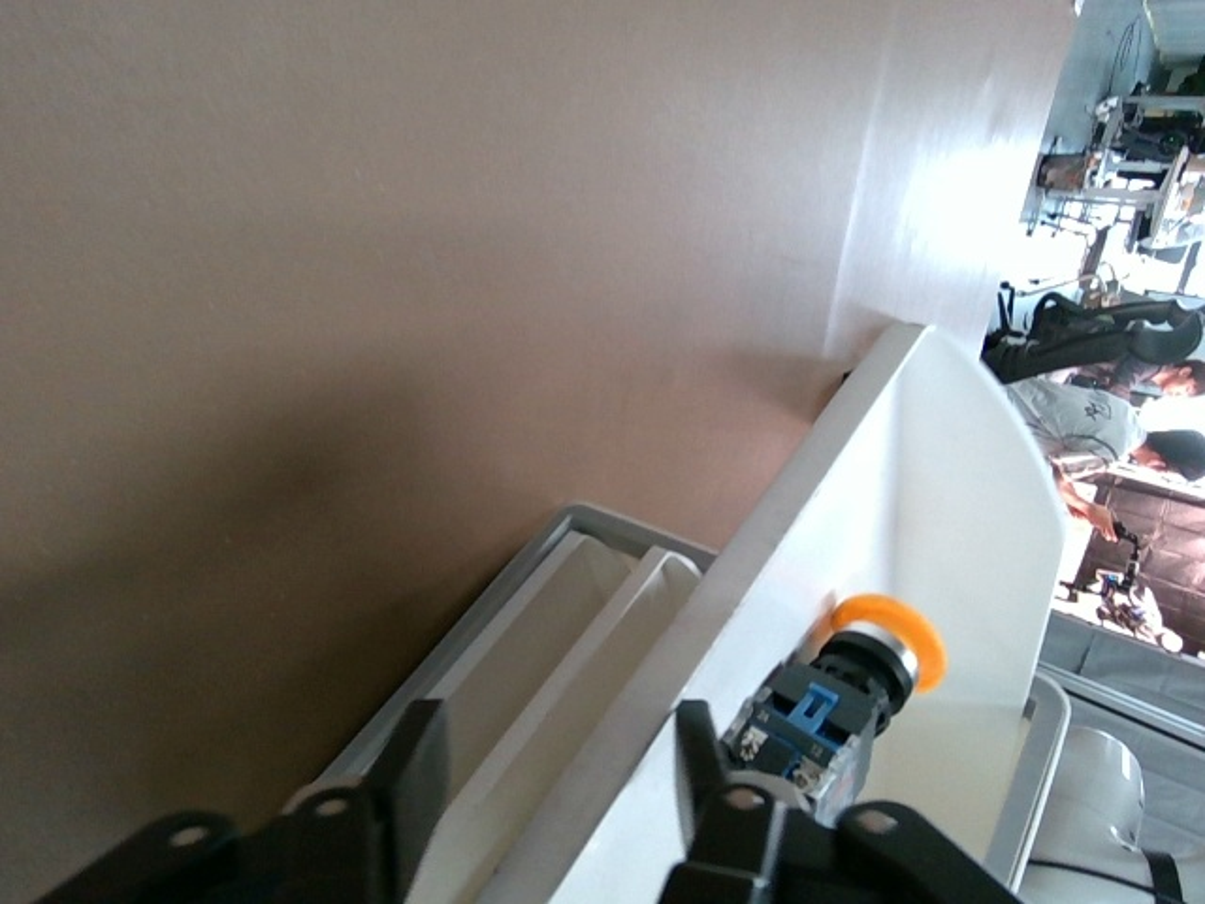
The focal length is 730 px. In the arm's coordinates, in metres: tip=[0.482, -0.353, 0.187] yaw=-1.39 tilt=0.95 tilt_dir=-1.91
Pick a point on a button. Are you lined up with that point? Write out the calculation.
Button: pixel (848, 688)
Where the gripper would land if it went straight down: (562, 736)
Gap right in the picture: about 0.085 m
Gap up in the picture: about -0.032 m (measured in the arm's xy plane; from this camera angle, the point appears above the landing spot)
Picture right, in the arm's axes = (cos(yaw), sin(yaw)) = (cos(-1.39), sin(-1.39)) = (0.180, -0.984)
Picture up, in the arm's axes = (-sin(yaw), cos(yaw)) = (0.984, 0.180)
Move = gap right * picture right + gap up * picture up = 0.085 * (0.180, -0.984) + (-0.032) * (0.984, 0.180) = (-0.016, -0.089) m
New position = tip + move = (0.482, -0.353) + (-0.016, -0.089) = (0.466, -0.442) m
Distance to move = sqrt((-0.016)^2 + (-0.089)^2) = 0.090 m
Lined up (within 0.02 m)? 0.090 >= 0.02, so no
